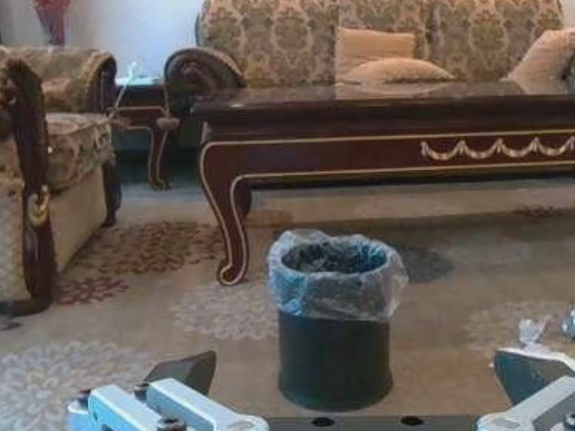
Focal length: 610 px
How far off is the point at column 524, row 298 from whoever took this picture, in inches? 61.8in
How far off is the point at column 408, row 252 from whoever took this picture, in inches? 77.7in
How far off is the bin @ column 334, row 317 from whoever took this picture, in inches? 41.8in
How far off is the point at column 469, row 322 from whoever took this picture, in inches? 57.1in
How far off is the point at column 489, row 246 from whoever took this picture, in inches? 78.7in
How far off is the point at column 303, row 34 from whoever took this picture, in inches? 132.4in
